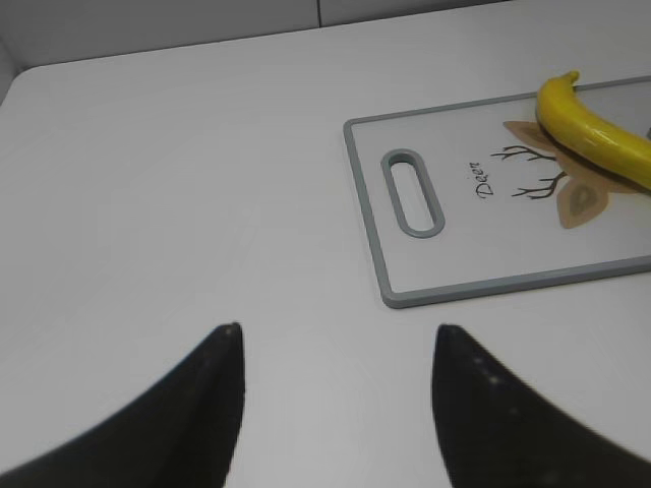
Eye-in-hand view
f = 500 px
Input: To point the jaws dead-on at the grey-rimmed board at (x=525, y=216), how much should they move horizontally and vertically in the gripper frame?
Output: Move 0.162 meters right and 0.065 meters down.
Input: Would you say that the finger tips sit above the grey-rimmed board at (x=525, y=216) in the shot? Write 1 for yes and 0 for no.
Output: 0.
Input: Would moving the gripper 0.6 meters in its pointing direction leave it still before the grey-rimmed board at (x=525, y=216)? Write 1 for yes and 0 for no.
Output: 0
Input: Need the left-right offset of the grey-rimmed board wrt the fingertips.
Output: Roughly 0.162 meters right for the grey-rimmed board.
